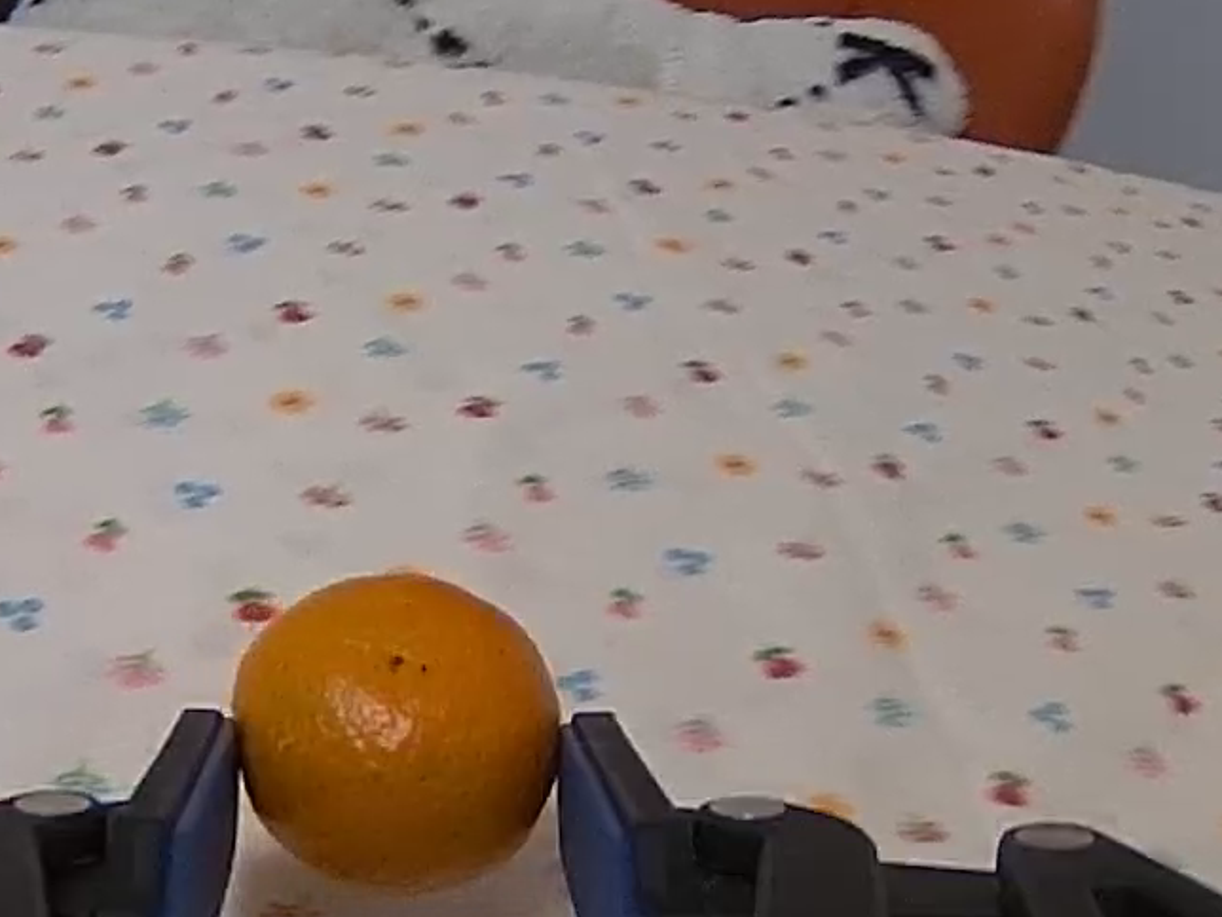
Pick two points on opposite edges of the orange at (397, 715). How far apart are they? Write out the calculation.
Real size ≈ 3.6 cm
Endpoints: (363, 577), (439, 885)
Size in the image = √((439 - 363)² + (885 - 577)²) = 317 px
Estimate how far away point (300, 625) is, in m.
0.16
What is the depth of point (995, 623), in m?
0.25
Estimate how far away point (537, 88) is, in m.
0.41
